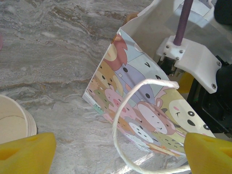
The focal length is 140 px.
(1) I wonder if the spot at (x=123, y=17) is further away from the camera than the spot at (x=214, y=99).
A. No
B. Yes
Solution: B.
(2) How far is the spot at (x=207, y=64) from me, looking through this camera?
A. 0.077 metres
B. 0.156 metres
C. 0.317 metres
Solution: B.
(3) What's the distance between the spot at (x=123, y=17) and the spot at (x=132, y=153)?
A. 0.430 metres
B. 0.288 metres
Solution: A.
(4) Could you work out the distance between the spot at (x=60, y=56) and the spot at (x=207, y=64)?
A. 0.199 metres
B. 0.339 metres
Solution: B.
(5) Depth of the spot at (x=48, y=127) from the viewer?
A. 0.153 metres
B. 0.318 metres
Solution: B.
